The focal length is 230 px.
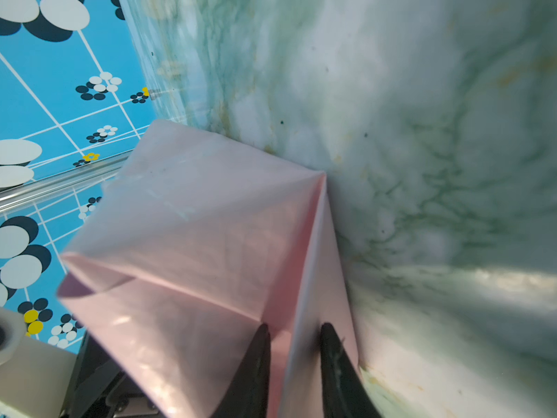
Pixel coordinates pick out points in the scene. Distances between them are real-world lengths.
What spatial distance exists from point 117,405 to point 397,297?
188mm

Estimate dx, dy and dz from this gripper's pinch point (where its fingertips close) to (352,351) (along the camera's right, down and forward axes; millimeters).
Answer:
(38, 29, 38)

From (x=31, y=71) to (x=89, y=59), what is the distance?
88 millimetres

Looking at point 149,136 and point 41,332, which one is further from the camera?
point 41,332

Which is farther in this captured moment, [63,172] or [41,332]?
[63,172]

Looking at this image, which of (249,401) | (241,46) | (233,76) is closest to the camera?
(249,401)

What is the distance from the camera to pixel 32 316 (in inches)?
25.02

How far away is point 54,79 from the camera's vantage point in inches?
17.79

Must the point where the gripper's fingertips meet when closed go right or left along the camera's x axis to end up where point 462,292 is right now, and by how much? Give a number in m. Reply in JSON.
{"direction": "right", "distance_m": 0.045}

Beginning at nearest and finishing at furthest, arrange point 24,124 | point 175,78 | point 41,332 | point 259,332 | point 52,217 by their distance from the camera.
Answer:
point 259,332 < point 175,78 < point 24,124 < point 41,332 < point 52,217

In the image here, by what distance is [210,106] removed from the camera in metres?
0.19

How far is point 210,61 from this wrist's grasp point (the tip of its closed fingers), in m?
0.15

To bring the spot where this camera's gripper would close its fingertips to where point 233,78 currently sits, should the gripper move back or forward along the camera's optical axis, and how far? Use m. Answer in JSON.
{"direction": "forward", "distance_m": 0.032}

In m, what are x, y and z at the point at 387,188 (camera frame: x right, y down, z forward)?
(0.034, -0.006, 0.069)

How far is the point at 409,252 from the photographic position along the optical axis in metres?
0.07

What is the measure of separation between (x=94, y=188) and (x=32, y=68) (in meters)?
0.37

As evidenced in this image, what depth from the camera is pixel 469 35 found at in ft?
0.13

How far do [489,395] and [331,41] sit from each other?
11.0 cm

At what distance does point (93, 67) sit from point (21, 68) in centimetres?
9.5

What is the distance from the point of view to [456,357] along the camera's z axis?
0.07 m

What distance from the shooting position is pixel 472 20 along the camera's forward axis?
0.123ft

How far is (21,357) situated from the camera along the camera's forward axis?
17.6cm

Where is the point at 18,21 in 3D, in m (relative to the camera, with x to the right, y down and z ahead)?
(-0.371, -0.251, 0.356)

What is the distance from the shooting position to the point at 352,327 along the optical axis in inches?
5.09

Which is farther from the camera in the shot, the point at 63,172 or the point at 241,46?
the point at 63,172

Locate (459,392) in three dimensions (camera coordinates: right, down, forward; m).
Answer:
(0.064, 0.061, 0.080)

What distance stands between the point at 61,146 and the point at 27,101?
0.15 m
